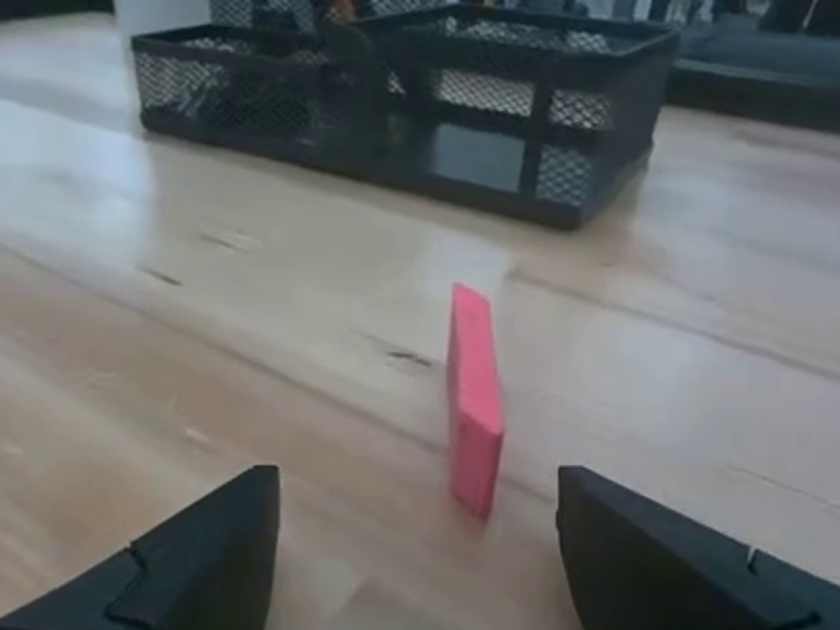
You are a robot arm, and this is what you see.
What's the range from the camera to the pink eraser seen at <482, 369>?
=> 118 mm
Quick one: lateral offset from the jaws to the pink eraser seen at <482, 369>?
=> right: 12 mm
